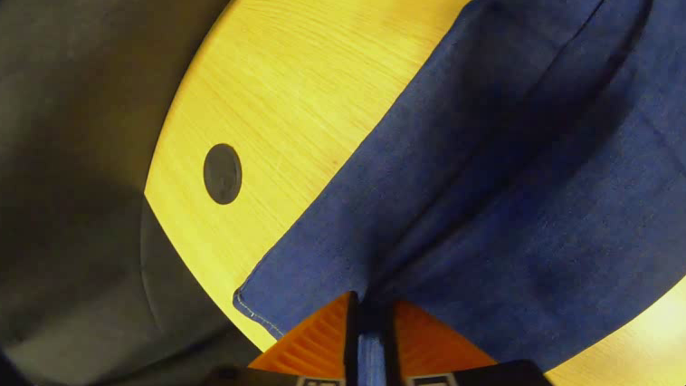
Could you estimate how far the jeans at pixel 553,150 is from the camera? 11.1 centimetres
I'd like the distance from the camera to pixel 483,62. 12.2 centimetres
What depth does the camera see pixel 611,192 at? 9.7 centimetres
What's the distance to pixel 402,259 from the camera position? 15.7 centimetres
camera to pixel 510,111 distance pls 12.1 centimetres
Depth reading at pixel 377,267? 16.6 centimetres
